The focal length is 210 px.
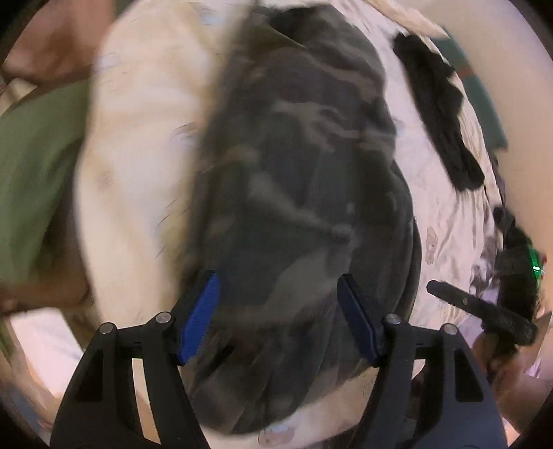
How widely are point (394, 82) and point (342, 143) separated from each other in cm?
37.8

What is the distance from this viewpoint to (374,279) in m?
0.199

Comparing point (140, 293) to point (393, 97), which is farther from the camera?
point (393, 97)

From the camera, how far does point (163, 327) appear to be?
6.9 cm

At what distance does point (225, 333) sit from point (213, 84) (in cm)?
23.8

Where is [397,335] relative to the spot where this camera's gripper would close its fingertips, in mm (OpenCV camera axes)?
(47, 8, -66)

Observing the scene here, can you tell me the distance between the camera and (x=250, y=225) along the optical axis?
0.158 meters

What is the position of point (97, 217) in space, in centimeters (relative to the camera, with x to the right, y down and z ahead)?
(-16.6, -0.7, 14.6)

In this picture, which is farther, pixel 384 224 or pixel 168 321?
pixel 384 224

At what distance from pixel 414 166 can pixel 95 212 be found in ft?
1.650

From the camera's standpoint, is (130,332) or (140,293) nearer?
(130,332)

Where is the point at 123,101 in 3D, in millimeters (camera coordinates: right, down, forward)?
(-148, -120, 140)

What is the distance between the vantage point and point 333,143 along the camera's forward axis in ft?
0.607

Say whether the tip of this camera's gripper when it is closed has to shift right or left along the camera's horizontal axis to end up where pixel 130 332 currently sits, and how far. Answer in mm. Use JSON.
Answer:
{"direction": "left", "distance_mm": 61}

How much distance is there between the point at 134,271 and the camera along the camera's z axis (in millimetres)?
155

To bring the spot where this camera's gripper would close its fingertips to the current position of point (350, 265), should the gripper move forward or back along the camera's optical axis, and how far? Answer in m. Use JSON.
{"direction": "forward", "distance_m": 0.065}

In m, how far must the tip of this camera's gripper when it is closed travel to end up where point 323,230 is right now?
0.072

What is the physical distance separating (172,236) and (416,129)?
0.511 metres

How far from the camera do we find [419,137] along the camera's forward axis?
0.371 metres

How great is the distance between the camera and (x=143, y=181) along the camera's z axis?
160 mm

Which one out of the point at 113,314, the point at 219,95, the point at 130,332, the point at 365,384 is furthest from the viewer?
the point at 365,384

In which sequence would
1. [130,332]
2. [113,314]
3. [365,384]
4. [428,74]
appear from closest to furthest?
[130,332] < [113,314] < [365,384] < [428,74]

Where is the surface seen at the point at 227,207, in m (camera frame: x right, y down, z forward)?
(-0.036, -0.013, 0.156)

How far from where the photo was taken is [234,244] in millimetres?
155

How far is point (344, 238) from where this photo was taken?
7.52 inches

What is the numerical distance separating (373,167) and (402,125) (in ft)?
0.885

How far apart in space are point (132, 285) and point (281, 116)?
197 millimetres
